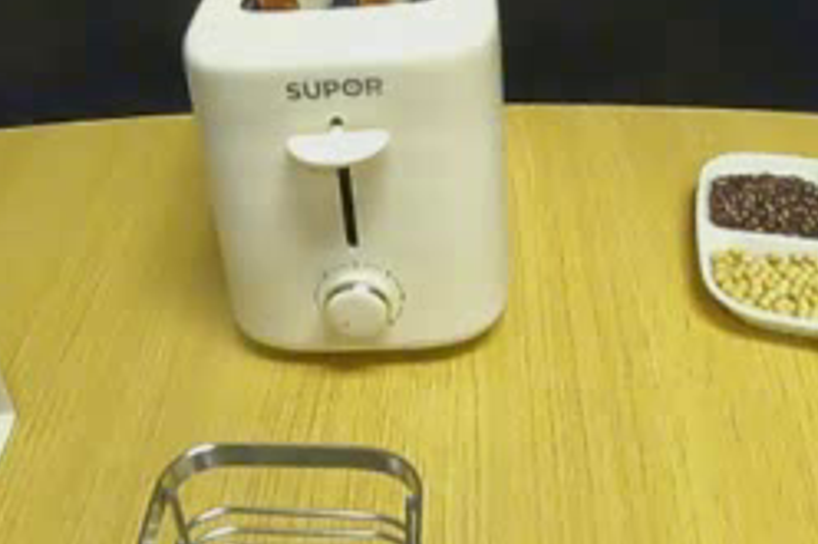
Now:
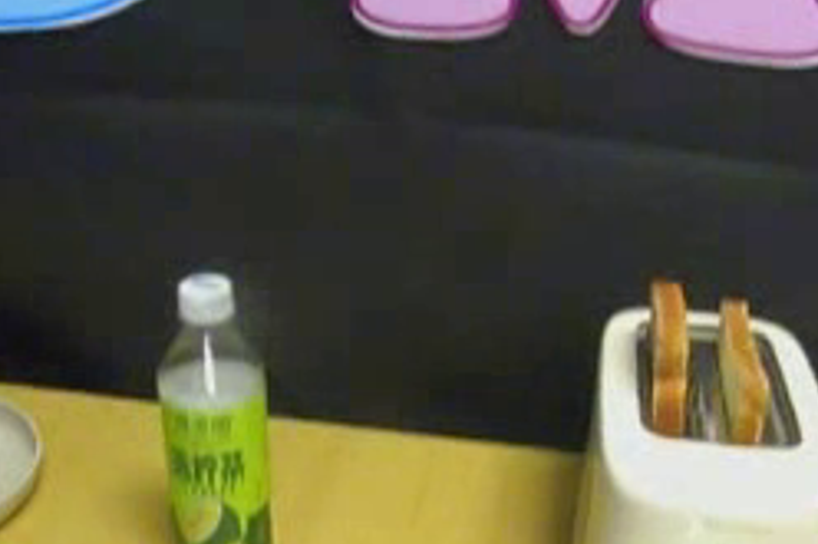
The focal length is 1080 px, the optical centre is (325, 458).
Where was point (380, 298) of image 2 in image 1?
out of view
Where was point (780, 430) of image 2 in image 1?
out of view
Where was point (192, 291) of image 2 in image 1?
out of view
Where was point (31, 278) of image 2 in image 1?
out of view
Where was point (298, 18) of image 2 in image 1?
out of view
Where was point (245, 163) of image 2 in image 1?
out of view
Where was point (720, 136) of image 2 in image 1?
out of view
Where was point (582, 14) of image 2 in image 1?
out of view
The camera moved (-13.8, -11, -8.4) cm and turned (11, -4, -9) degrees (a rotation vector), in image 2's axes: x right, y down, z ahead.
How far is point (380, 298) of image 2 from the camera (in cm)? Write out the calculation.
Same point in image 1: out of view, so can't triangulate
Depth ~ 83.1 cm
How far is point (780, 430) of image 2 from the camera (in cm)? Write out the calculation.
Same point in image 1: out of view, so can't triangulate
Depth ~ 52.7 cm
